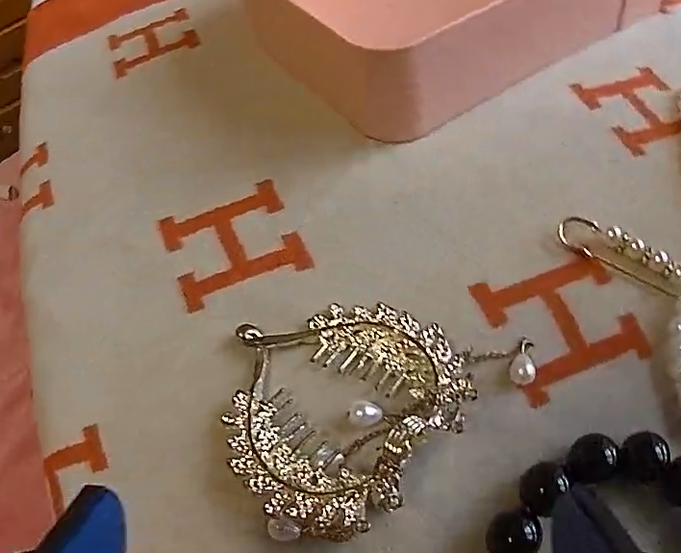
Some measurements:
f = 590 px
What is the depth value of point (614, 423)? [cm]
15.7 cm

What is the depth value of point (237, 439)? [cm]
16.5 cm

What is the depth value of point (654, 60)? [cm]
23.1 cm

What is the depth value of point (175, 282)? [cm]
20.3 cm

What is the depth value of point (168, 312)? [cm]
19.7 cm

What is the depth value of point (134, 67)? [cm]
27.3 cm

